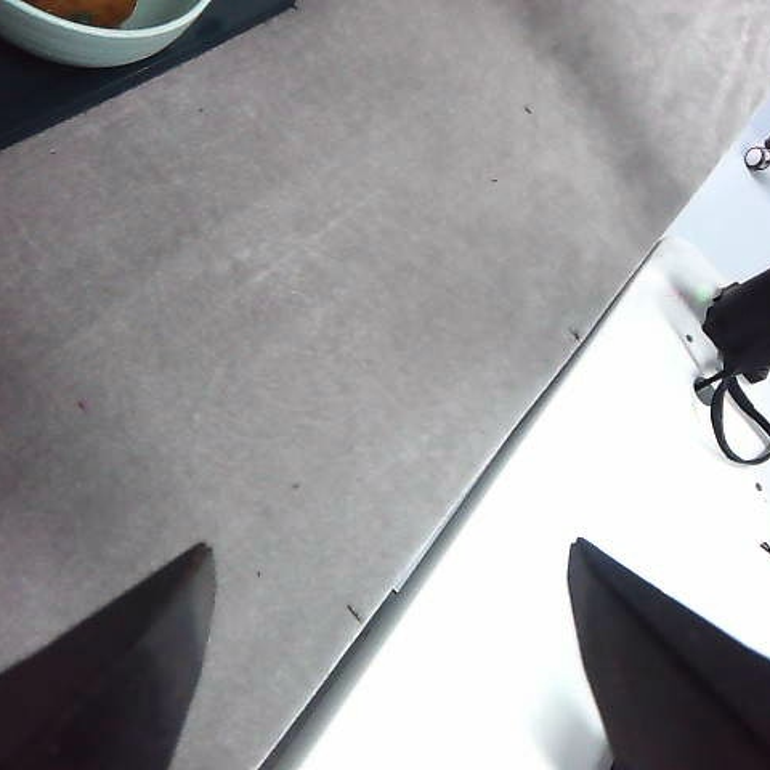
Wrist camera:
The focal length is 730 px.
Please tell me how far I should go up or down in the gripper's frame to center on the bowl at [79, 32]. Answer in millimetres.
up by 100 mm

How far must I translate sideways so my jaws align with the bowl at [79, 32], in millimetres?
left by 124 mm

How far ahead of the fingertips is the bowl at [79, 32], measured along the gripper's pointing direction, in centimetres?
21.0 cm

